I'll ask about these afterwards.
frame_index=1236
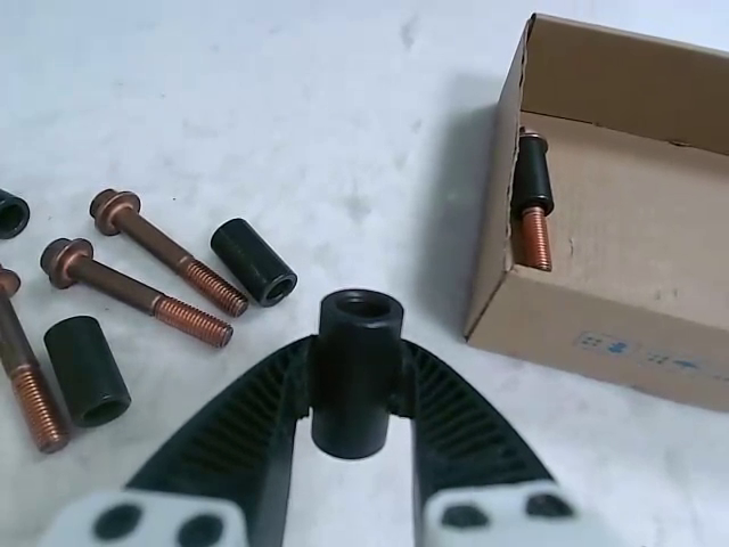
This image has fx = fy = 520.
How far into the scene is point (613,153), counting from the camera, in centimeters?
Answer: 23.0
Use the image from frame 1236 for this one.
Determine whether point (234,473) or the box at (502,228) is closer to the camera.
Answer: point (234,473)
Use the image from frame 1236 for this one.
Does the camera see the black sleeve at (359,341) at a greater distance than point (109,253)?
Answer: no
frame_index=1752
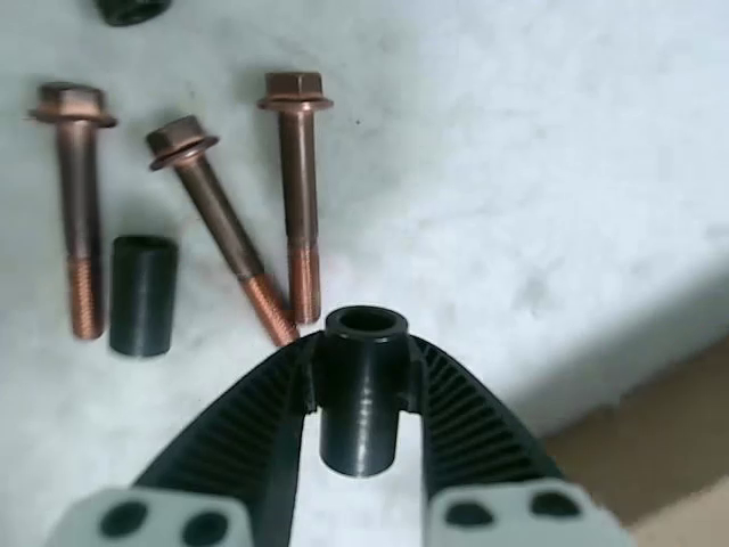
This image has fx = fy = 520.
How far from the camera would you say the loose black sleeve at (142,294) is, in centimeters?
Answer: 14.4
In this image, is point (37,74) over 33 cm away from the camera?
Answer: no
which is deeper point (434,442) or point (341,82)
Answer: point (341,82)
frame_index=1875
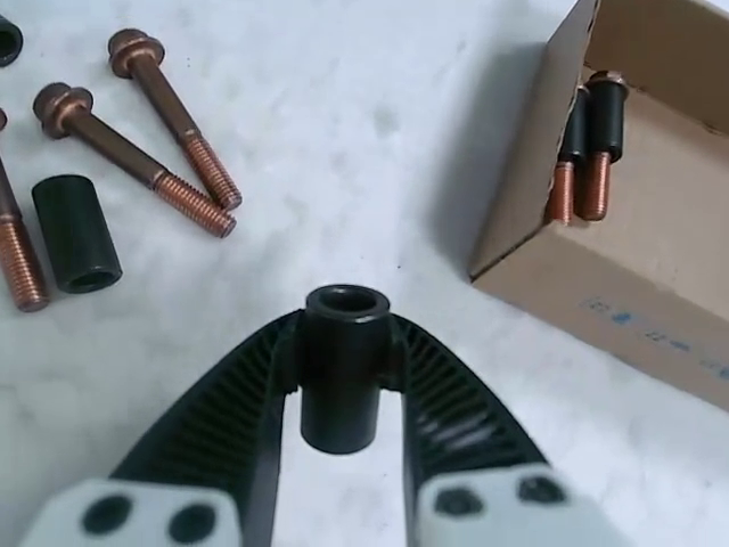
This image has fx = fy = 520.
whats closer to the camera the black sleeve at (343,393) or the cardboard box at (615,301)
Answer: black sleeve
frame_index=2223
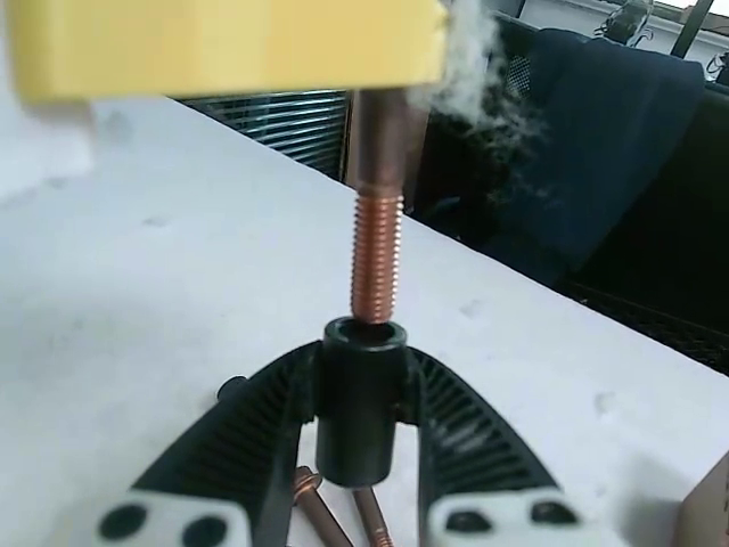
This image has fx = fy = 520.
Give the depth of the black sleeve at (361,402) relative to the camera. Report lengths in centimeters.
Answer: 11.3
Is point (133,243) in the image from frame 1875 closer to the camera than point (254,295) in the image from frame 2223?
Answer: yes
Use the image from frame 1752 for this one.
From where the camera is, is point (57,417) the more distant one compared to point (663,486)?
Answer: yes
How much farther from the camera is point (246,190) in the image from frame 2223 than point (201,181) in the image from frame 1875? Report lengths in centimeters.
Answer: 28.0
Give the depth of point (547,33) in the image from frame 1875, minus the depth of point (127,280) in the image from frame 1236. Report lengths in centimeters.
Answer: 6.8
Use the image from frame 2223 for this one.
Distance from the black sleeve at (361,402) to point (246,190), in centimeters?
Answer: 37.3
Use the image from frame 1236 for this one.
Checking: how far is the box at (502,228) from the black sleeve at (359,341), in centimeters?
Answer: 7.0
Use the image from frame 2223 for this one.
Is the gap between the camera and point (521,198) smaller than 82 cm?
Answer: yes
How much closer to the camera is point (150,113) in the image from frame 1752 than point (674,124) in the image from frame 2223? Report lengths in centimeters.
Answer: 20.6
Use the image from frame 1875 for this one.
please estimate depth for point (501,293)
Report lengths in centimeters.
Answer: 16.8
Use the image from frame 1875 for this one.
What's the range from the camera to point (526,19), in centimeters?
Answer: 24.9
